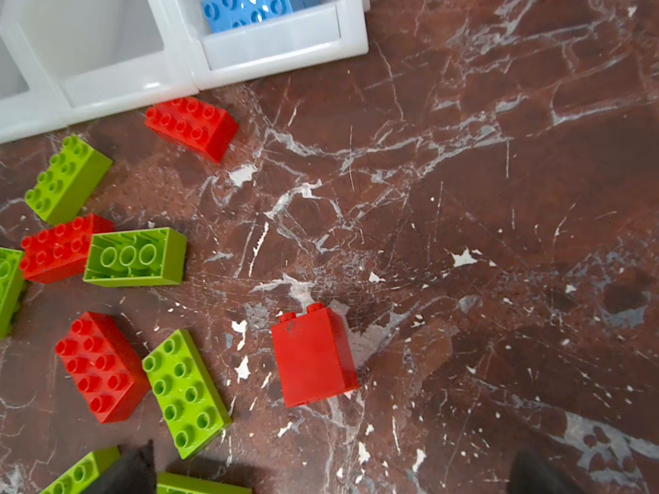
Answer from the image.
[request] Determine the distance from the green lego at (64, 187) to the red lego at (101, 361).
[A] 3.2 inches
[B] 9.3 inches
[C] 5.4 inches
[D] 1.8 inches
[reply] C
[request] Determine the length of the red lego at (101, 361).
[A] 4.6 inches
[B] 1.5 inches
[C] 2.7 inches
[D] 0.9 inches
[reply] C
